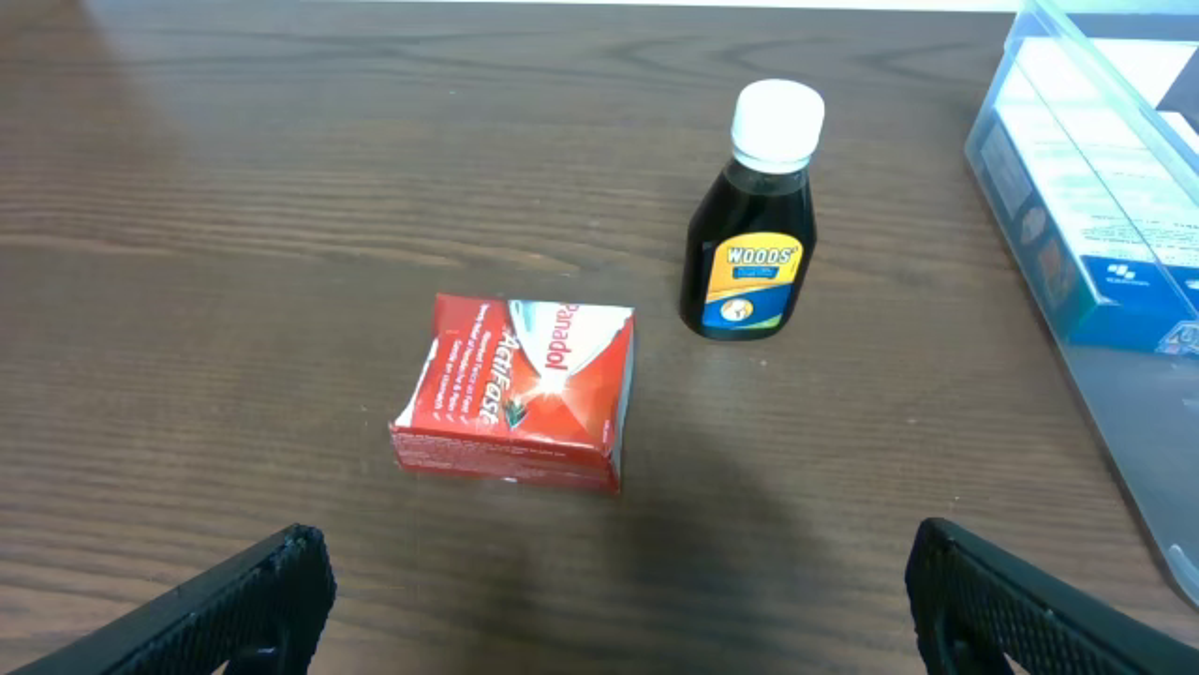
How long is the bottle at its longest point? Roughly is fine.
about 112 mm
So how far away from us is the red carton in this picture? Roughly is fine.
about 219 mm
open gripper how much for the bottle? Roughly is fine.
about 45 mm
